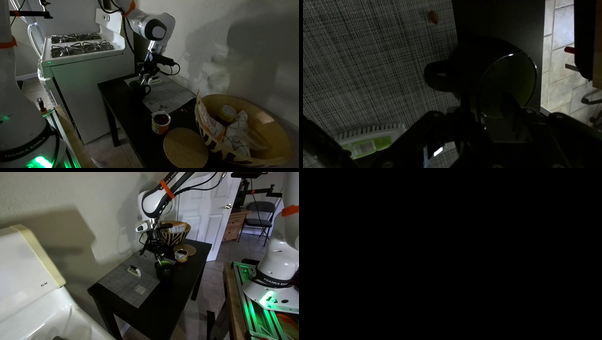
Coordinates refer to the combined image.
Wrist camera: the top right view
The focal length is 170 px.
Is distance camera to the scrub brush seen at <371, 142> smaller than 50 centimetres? Yes.
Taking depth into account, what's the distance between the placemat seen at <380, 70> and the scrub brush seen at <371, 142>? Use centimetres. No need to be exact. 11
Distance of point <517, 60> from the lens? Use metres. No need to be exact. 0.19
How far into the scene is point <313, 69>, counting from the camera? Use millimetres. 215
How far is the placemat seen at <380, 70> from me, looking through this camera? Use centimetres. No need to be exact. 24
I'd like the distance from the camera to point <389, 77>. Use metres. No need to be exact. 0.25
